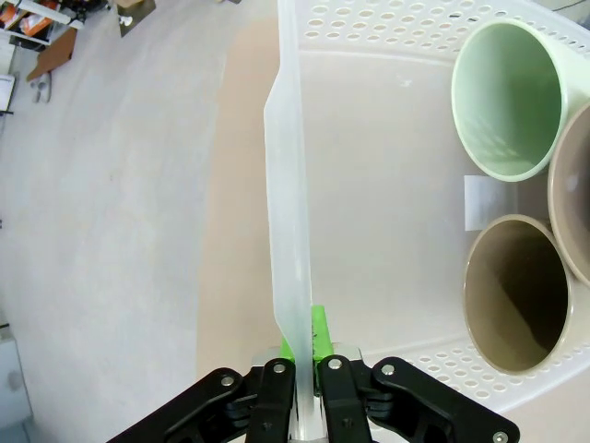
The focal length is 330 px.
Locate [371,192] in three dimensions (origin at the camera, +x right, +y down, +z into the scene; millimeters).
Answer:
(57, -25, 242)

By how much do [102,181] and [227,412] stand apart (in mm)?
1823

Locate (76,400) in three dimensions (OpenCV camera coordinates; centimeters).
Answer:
(-166.1, 131.8, 190.6)

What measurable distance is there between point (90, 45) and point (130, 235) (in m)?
1.292

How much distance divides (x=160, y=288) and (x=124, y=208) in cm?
44.4

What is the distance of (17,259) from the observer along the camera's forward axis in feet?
6.719

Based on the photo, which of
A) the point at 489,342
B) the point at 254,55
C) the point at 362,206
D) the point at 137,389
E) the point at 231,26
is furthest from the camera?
the point at 137,389

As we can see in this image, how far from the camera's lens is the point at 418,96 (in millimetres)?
237

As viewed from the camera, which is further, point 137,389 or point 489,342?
point 137,389

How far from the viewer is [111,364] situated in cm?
166.9

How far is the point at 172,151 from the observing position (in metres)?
1.408

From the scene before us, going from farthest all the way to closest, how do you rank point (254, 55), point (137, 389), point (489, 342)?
1. point (137, 389)
2. point (254, 55)
3. point (489, 342)

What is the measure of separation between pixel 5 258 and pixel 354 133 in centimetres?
325.5

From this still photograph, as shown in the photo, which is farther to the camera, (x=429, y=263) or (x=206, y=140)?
(x=206, y=140)

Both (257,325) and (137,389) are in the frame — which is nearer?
(257,325)

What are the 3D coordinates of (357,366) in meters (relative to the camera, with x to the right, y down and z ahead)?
(0.021, 0.048, 0.106)

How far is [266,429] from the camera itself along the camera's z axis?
0.076 m

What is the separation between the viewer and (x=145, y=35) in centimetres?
145.7

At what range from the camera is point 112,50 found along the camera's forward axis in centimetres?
154.6

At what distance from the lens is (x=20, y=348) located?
222.3 centimetres

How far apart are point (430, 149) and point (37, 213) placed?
2.525 m

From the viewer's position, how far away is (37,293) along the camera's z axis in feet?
6.401

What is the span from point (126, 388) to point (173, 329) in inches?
25.90
